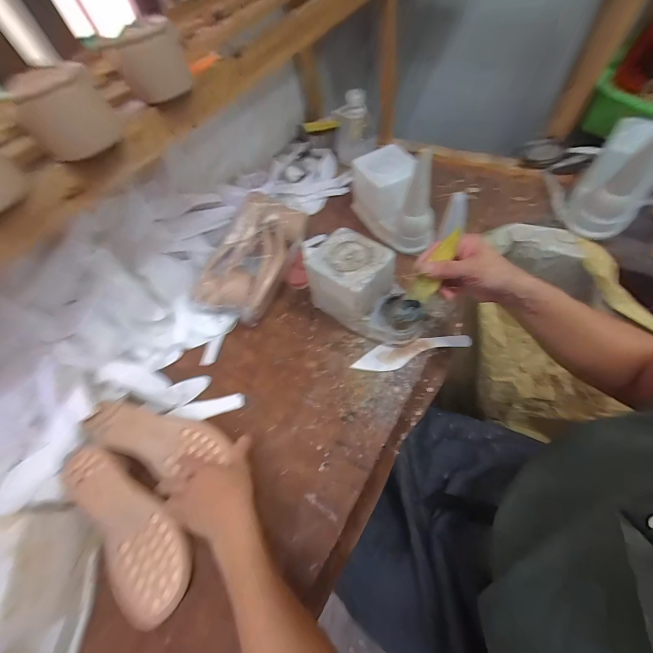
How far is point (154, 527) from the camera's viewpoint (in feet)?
1.310

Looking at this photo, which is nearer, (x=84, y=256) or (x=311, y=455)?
(x=311, y=455)

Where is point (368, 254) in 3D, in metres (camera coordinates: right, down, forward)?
(0.064, -0.111, 0.452)

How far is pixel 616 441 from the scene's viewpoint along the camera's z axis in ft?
0.847

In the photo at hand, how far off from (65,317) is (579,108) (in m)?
1.094

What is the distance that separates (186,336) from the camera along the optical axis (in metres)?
0.542

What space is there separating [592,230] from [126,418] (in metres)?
0.852

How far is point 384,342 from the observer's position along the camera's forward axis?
494 mm

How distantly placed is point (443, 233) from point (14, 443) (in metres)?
0.841

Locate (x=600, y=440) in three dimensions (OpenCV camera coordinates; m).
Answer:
(0.257, 0.107, 0.273)

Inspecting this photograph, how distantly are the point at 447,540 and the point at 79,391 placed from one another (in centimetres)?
59.8

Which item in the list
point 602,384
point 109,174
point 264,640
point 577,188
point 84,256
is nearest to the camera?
point 264,640

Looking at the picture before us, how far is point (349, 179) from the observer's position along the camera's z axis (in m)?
0.711

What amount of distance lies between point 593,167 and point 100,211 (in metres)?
0.923

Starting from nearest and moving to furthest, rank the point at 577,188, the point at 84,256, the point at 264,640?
1. the point at 264,640
2. the point at 84,256
3. the point at 577,188

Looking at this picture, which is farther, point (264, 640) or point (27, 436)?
point (27, 436)

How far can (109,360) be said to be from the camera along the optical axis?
0.496m

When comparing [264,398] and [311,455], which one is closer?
[311,455]

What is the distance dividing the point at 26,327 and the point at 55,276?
98 millimetres

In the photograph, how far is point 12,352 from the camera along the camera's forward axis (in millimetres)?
482

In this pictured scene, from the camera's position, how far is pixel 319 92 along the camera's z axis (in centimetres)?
86.5

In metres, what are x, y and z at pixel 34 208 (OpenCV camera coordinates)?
(-0.258, -0.104, 0.258)

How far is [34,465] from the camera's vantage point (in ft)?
1.421
